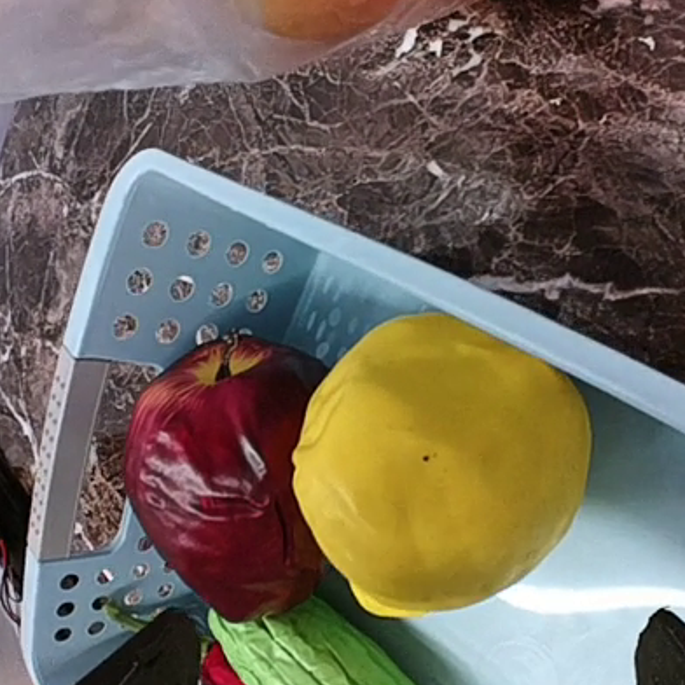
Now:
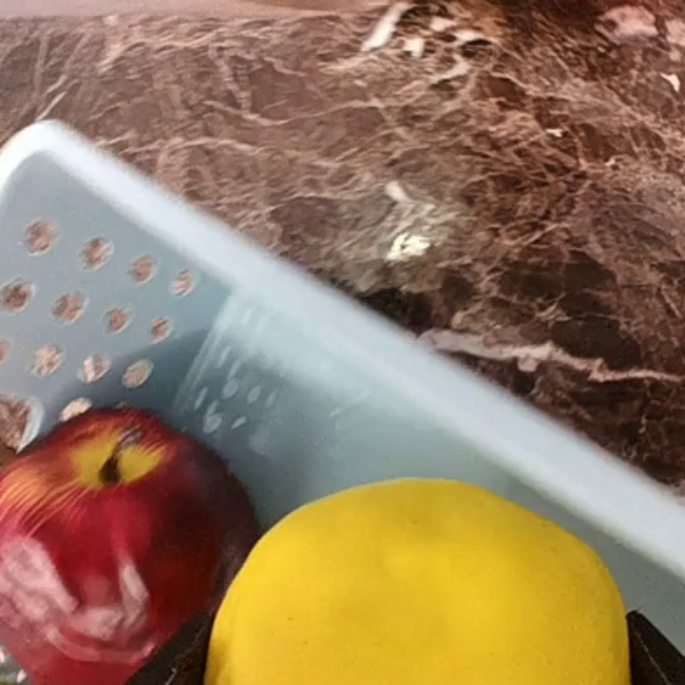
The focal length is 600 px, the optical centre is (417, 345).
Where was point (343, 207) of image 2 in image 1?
[395, 187]
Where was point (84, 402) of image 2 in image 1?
hidden
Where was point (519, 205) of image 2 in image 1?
[533, 165]
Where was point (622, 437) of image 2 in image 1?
[636, 345]
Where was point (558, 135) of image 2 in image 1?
[558, 103]
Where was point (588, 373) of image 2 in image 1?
[601, 295]
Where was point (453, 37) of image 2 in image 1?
[466, 34]
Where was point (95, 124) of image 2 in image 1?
[183, 146]
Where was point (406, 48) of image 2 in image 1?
[430, 49]
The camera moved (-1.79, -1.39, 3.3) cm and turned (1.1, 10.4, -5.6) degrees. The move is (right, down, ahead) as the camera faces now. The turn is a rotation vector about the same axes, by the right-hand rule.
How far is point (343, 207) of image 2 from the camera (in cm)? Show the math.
Same point in image 1: (395, 187)
Lens distortion: small
Without the rotation = (395, 187) rotated by (-1.1, -10.4, 5.6) degrees = (300, 189)
Disparity in x = 300 − 343 = -43 px
Pixels from centre = 300 − 417 = -117 px
Depth = (focal length × move right − pixels from centre × move ahead) / disparity = (600 × (-1.79) − (-117) × 3.3) / (-43) = (-1074 − (-386.1)) / (-43) = -687.9 / (-43) = 16.0 cm
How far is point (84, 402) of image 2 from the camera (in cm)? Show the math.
Same point in image 1: hidden, so can't triangulate
Estimated depth ≈ 14.4 cm
